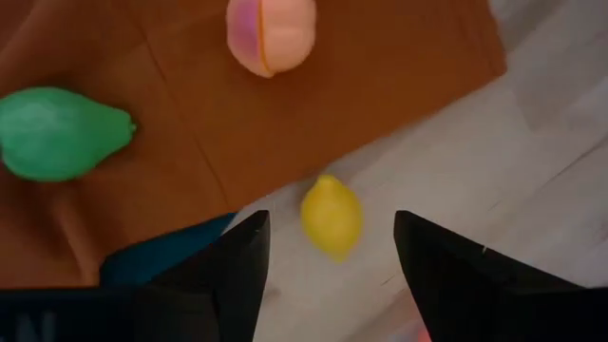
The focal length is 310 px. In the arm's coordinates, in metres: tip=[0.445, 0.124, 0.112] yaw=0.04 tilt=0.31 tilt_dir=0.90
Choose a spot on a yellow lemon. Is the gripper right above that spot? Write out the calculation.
Yellow lemon: pixel (330, 212)
Going straight down, the gripper lands at: (288, 183)
Gap right in the picture ≈ 0.022 m
Gap up in the picture ≈ -0.014 m
Picture right, in the arm's axes = (cos(yaw), sin(yaw)) = (cos(0.04), sin(0.04)) = (0.999, 0.040)
Picture up, in the arm's axes = (-sin(yaw), cos(yaw)) = (-0.040, 0.999)
Move = gap right * picture right + gap up * picture up = 0.022 * (0.999, 0.040) + (-0.014) * (-0.040, 0.999) = (0.023, -0.013) m
Goal = tip + move = (0.445, 0.124) + (0.023, -0.013) = (0.468, 0.111) m
Length of the move = sqrt(0.023^2 + (-0.013)^2) = 0.026 m
Lined up (within 0.02 m)? 0.026 >= 0.02, so no
